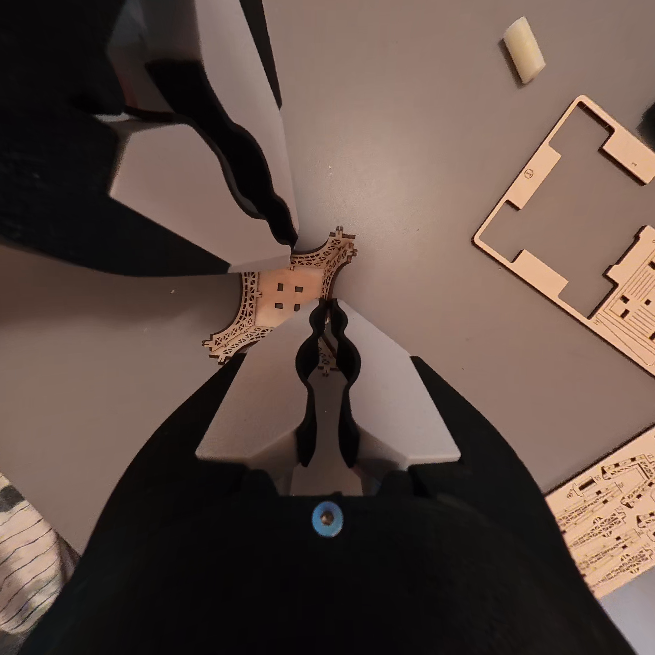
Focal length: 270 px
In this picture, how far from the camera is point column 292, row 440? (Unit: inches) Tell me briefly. From the viewpoint of this photo, point column 292, row 440 is 2.7 inches away.
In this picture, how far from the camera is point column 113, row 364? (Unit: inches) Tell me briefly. From the viewpoint of this photo, point column 113, row 364 is 6.8 inches away.
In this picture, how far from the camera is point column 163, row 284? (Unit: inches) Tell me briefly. From the viewpoint of this photo, point column 163, row 284 is 6.5 inches away.
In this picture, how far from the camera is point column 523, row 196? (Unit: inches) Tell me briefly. From the viewpoint of this photo, point column 523, row 196 is 6.0 inches away.
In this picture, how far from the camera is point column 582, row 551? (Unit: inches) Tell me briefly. From the viewpoint of this photo, point column 582, row 551 is 7.4 inches away.
